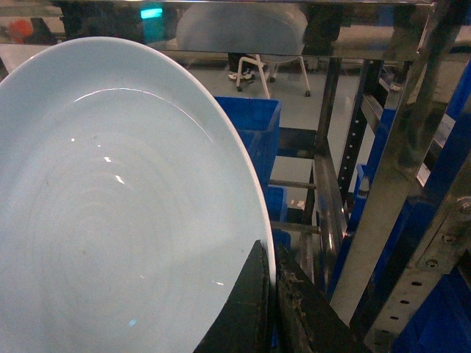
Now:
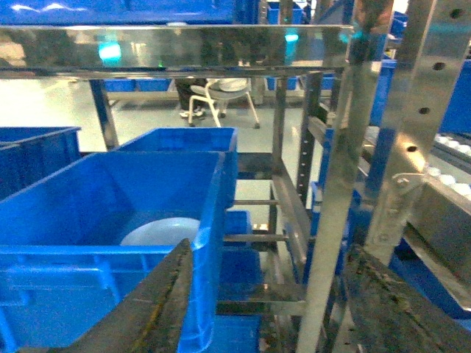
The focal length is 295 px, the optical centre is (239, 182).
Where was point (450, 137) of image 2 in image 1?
out of view
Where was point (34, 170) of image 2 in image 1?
hidden
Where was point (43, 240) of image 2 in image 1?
hidden
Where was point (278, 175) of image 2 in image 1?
[321, 155]
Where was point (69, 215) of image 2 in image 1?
hidden
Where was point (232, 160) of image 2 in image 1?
[270, 140]
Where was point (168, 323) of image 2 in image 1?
on the gripper
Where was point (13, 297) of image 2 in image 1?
hidden
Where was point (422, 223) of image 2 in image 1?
out of view
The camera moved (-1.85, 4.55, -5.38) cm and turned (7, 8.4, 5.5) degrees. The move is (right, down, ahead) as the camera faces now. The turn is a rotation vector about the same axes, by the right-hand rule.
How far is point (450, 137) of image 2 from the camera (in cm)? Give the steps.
Same point in image 1: out of view, so can't triangulate
Depth by eye ~ 74.5 cm
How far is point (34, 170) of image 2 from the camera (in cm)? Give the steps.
Same point in image 1: hidden, so can't triangulate
Depth by eye ~ 93.6 cm
